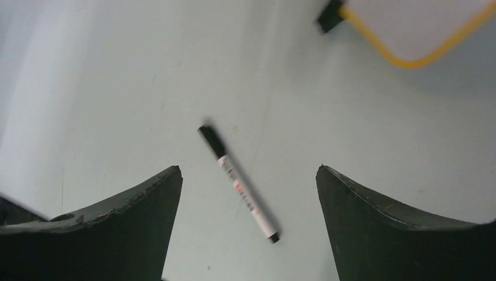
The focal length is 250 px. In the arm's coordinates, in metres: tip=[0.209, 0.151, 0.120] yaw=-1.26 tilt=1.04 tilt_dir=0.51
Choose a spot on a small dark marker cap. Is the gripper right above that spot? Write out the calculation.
Small dark marker cap: at (274, 238)
Where the gripper would land: (283, 172)
Error right in the image ≈ -0.008 m
Error up in the image ≈ -0.063 m
Image right, in the arm's axes = (cos(yaw), sin(yaw)) = (cos(-1.26), sin(-1.26)) = (0.306, -0.952)
Image up, in the arm's axes = (-sin(yaw), cos(yaw)) = (0.952, 0.306)
Move = error right * image right + error up * image up = -0.008 * (0.306, -0.952) + (-0.063) * (0.952, 0.306) = (-0.062, -0.012) m
Goal = tip + move = (0.209, 0.151) + (-0.062, -0.012) = (0.147, 0.139) m
Length of the move = sqrt((-0.062)^2 + (-0.012)^2) = 0.063 m
Lined up (within 0.02 m)? 0.063 >= 0.02, so no
